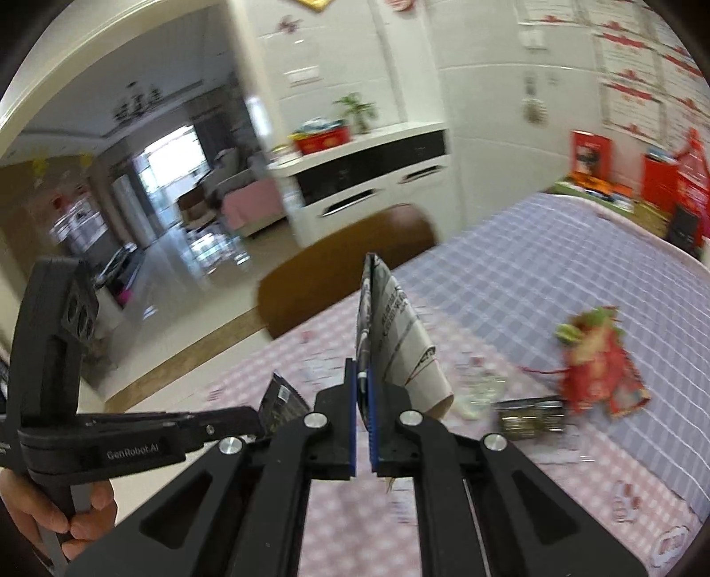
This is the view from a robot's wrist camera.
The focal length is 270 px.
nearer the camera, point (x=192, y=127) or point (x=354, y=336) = point (x=354, y=336)
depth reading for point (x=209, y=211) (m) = 2.85
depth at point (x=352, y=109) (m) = 1.16
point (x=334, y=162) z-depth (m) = 1.05
